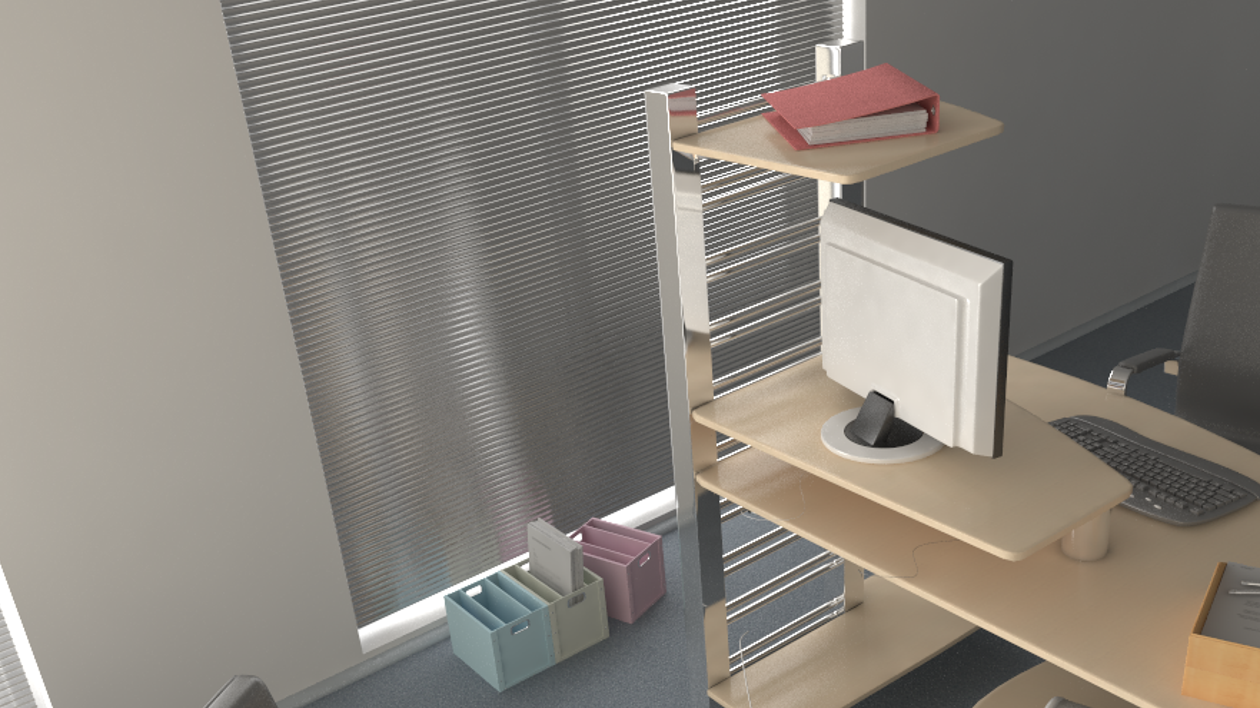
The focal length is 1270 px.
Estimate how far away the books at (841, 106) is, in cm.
242.8
